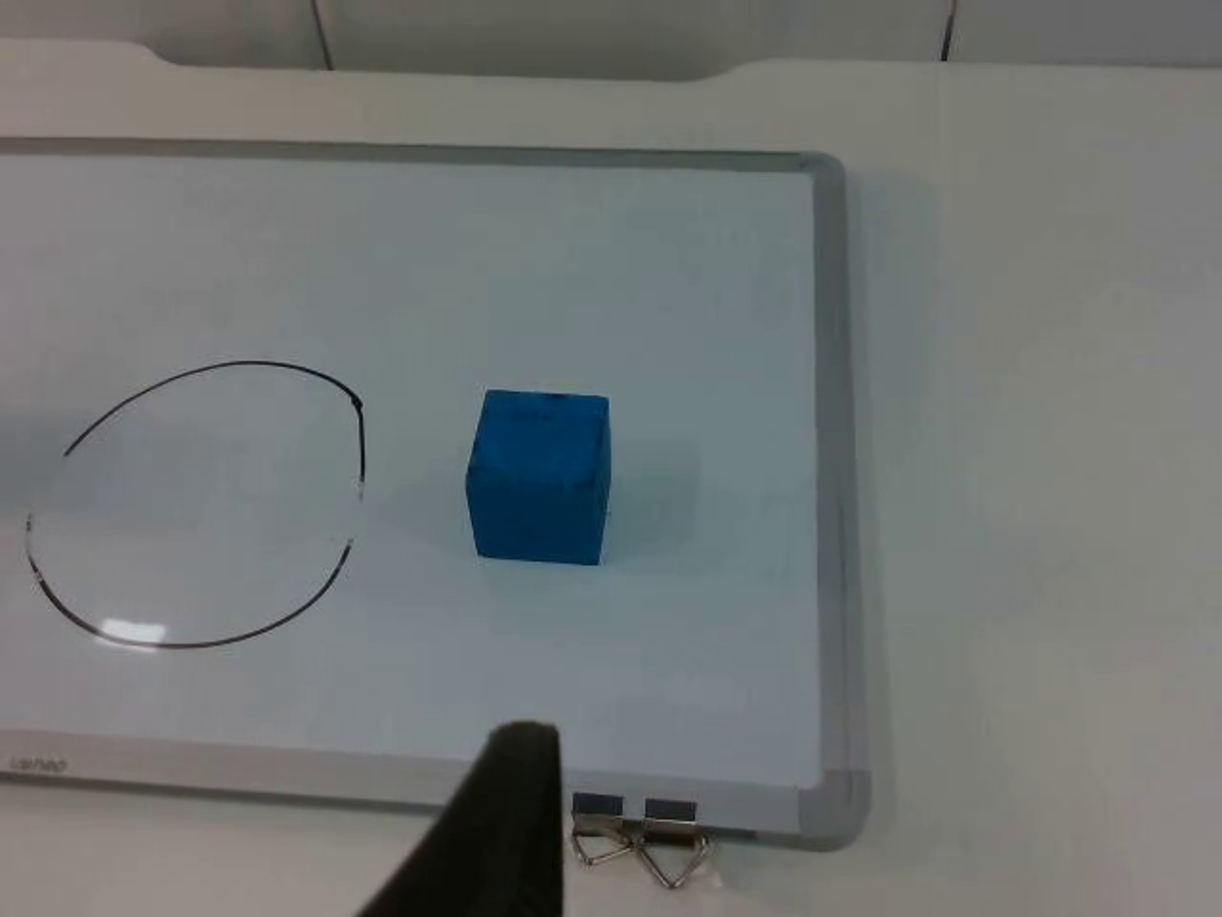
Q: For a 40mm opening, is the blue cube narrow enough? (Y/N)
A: N
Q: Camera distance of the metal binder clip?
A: 397mm
